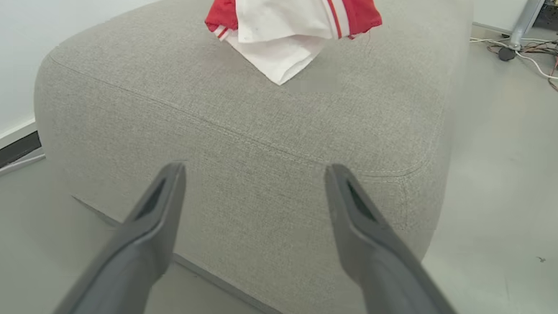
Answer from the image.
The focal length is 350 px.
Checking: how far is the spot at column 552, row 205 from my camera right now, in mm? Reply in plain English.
The camera is separated from the spot at column 552, row 205 by 833 mm.

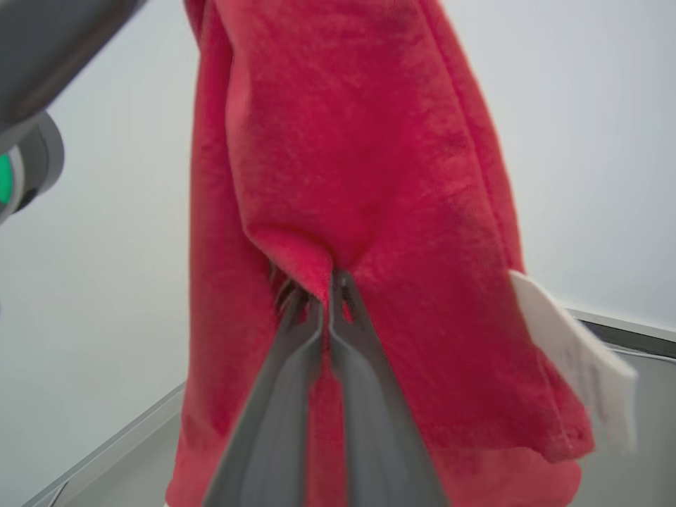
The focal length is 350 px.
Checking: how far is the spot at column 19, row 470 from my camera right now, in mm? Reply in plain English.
The camera is separated from the spot at column 19, row 470 by 511 mm.

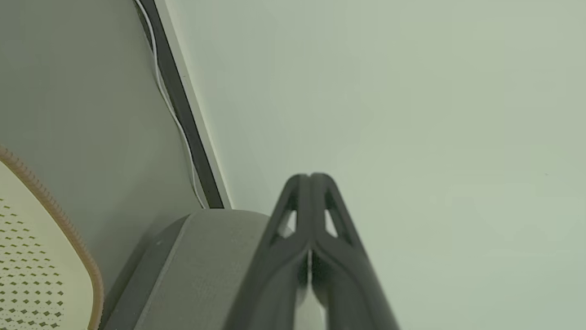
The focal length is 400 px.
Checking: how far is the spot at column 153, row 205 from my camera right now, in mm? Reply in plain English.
The camera is separated from the spot at column 153, row 205 by 844 mm.

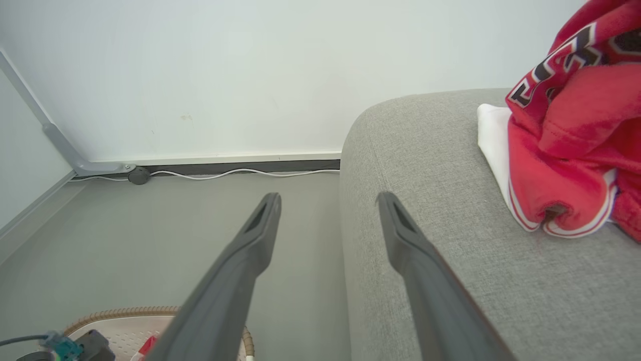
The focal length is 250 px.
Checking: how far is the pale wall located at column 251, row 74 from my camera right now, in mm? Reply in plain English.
The camera is separated from the pale wall located at column 251, row 74 by 613 mm.

